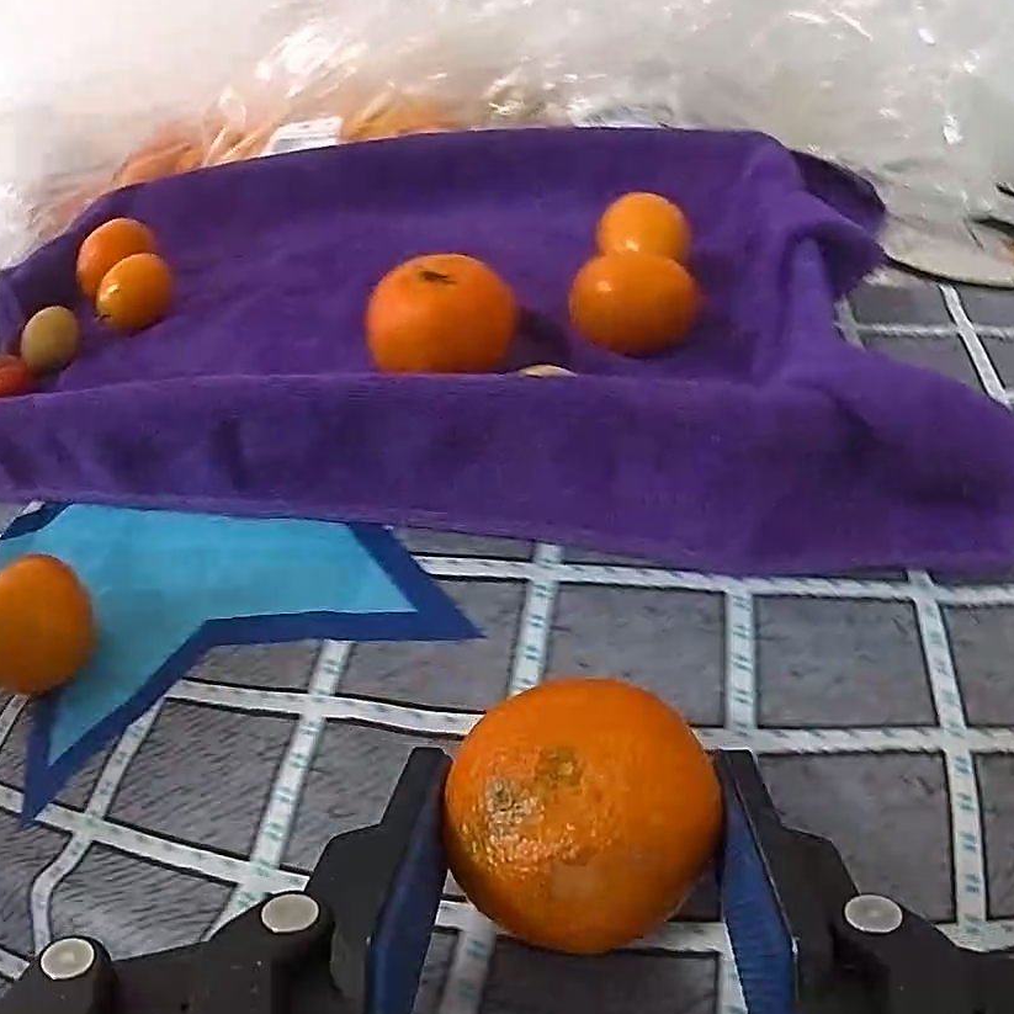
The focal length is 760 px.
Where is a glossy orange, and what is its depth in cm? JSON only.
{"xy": [582, 803], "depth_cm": 9.4}
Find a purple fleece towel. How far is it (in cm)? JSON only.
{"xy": [760, 447], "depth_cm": 15.0}
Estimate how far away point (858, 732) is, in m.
0.135
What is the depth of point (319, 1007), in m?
0.066
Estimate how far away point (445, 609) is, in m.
0.162
